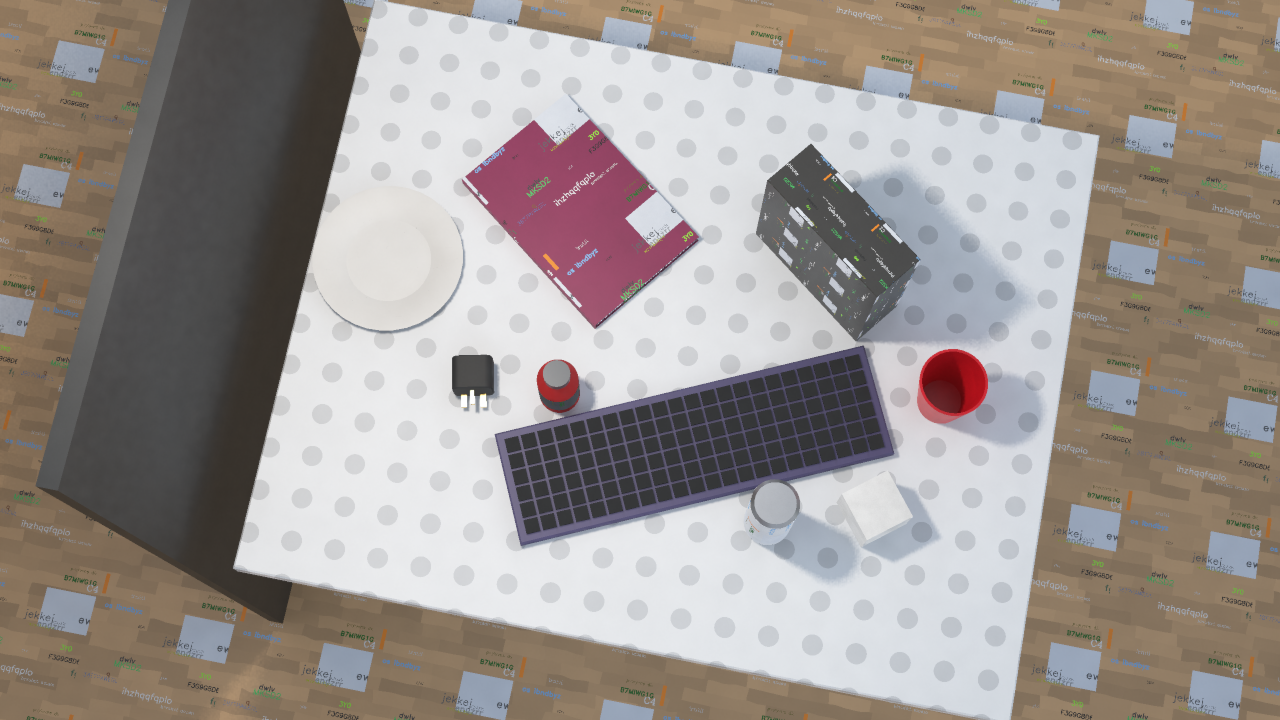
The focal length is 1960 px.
The spot at pixel (769, 494) and the cup at (951, 385) are 0.30 metres apart.
Seen from the camera, the block at (874, 508) lies at a depth of 2.15 metres.
The range from the camera to the spot at pixel (822, 570) is 2.20 metres.
The distance from the camera to the box at (834, 242) is 2.08 metres.
